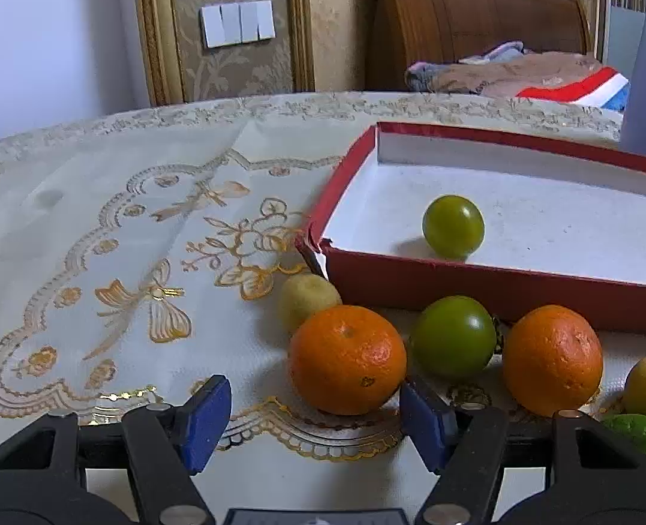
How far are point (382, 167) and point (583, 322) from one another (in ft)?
0.75

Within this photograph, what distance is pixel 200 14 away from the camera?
78.0 cm

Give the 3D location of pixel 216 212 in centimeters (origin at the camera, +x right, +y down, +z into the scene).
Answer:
(-7.3, -3.4, 29.9)

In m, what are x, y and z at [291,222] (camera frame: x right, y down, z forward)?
(-0.020, -0.026, 0.289)

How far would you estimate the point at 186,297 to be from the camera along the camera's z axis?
22.4 centimetres

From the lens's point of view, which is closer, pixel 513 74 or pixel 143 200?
pixel 143 200

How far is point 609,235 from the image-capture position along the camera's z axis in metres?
0.26

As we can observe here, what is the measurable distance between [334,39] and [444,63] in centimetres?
35.3

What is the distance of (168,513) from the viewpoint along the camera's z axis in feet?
0.19

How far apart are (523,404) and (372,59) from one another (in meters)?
1.18

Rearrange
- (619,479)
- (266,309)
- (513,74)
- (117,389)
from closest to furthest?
(619,479)
(117,389)
(266,309)
(513,74)

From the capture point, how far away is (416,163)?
1.162ft

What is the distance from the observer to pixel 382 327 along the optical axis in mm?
167

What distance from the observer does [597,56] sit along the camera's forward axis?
2733 millimetres

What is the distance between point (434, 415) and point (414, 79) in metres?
1.11

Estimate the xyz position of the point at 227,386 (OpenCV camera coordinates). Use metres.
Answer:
(-0.029, 0.037, 0.129)

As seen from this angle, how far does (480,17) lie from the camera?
4.267ft

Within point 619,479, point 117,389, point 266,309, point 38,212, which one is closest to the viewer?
point 619,479

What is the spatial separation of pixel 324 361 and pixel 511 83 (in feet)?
3.58

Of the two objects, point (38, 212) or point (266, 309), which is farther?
point (38, 212)

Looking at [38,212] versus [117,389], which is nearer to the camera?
[117,389]

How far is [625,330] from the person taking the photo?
0.18m

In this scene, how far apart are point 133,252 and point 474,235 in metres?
0.20
